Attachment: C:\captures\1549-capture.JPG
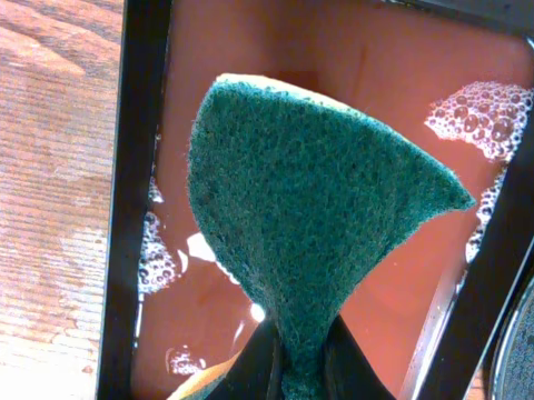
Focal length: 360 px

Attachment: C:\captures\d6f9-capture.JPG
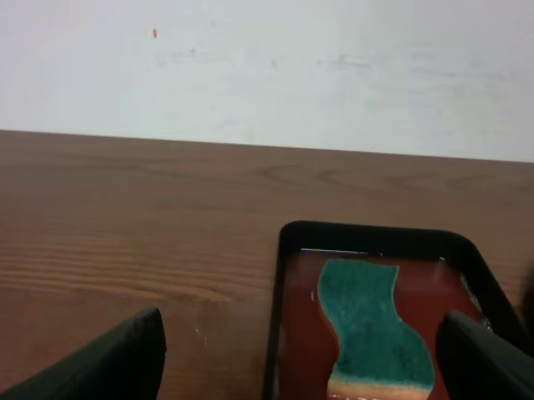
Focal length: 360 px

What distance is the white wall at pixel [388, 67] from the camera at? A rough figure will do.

54 centimeters

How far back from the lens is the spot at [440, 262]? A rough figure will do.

35 centimeters

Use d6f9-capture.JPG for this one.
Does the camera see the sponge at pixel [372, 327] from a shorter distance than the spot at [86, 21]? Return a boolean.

true

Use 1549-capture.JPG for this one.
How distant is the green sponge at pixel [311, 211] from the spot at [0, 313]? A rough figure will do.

23 centimeters

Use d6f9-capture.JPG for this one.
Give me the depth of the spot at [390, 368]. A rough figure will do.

23 centimeters

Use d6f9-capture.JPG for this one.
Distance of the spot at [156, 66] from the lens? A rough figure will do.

57 centimeters

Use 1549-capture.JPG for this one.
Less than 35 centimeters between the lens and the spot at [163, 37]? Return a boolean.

true

